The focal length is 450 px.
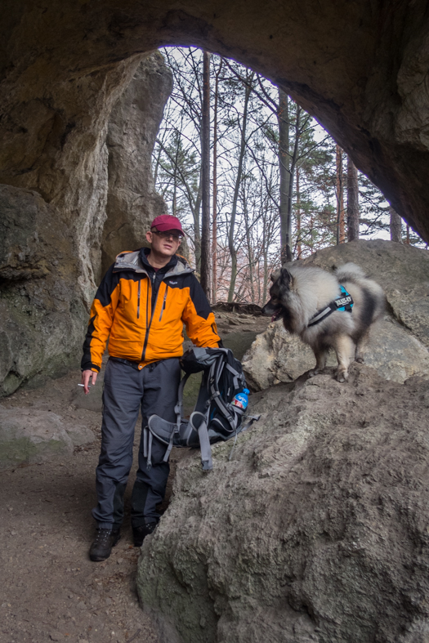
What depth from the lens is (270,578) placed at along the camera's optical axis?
206cm

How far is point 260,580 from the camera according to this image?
2.09 meters

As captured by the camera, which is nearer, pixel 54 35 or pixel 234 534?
pixel 234 534

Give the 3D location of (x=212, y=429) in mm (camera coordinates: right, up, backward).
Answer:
(-17, -743, -3072)

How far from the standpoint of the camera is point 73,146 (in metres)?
7.28

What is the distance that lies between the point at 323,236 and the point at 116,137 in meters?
9.42

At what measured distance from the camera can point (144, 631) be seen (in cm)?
255

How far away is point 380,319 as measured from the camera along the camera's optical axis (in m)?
4.35

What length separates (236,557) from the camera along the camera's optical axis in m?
2.21

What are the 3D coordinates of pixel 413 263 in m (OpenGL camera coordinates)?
(2.49, 0.73, -5.58)

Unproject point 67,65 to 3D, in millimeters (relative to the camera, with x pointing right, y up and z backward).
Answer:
(-1879, 3267, -5699)

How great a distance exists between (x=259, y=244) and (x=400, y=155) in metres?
12.5

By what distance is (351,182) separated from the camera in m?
10.4

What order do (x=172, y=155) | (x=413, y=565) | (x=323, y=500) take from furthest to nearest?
(x=172, y=155) > (x=323, y=500) > (x=413, y=565)

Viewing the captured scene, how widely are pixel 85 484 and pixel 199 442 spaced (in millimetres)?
2012

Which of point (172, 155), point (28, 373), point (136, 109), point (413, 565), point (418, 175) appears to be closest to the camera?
point (413, 565)

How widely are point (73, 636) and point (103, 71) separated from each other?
21.7 ft

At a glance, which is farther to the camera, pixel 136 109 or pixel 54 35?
pixel 136 109

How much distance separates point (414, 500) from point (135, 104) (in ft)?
39.9

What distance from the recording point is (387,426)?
2.43 m

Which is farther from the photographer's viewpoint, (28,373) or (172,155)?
(172,155)

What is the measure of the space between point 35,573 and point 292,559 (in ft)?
6.48

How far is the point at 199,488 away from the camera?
283 centimetres
